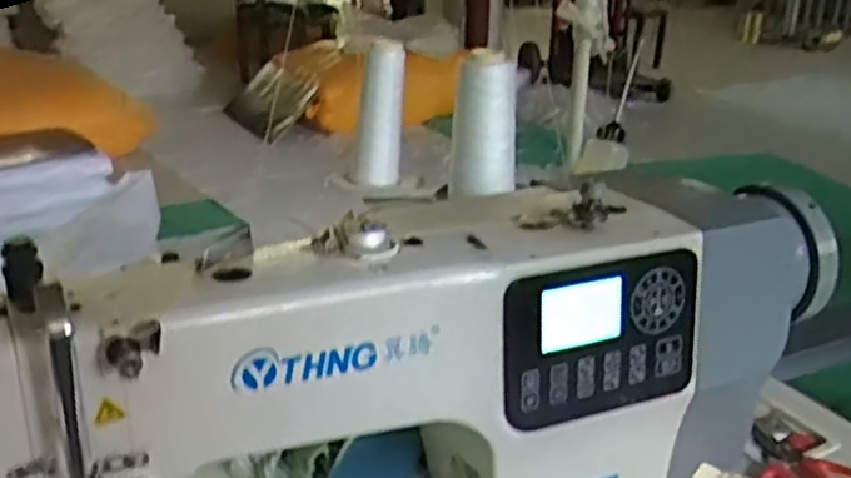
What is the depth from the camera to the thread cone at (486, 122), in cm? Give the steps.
Edge pixels: (484, 48), (481, 196)
Physical size parallel to the image plane: about 16.6 cm
Size in the image = sqrt((484 - 481)^2 + (196 - 48)^2) = 148 px
Focal length: about 880 px
Distance from the camera = focal length * physical size / size in the image = 880 * 16.6 / 148 = 98.7 cm
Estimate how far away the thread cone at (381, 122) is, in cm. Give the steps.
Edge pixels: (390, 39), (374, 186)
Physical size parallel to the image plane: about 17.4 cm
Size in the image = sqrt((390 - 374)^2 + (186 - 39)^2) = 148 px
Distance from the camera = focal length * physical size / size in the image = 880 * 17.4 / 148 = 103.5 cm
